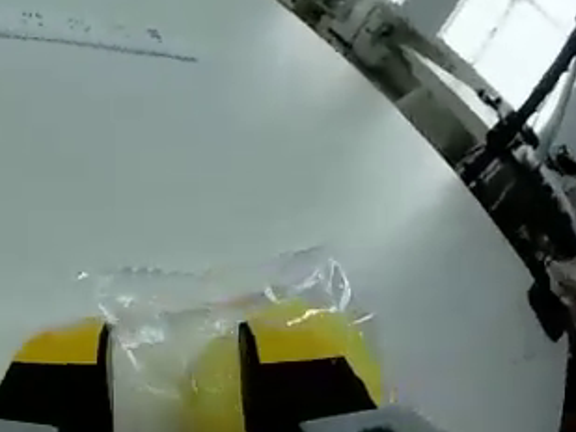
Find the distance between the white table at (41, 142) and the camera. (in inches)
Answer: ~7.2 inches
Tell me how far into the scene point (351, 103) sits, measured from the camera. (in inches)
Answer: ~21.8 inches
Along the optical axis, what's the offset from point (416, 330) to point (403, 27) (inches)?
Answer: ~156.8 inches
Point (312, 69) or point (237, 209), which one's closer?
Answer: Point (237, 209)
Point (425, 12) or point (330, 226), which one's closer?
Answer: Point (330, 226)
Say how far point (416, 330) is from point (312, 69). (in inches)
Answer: ~16.0 inches
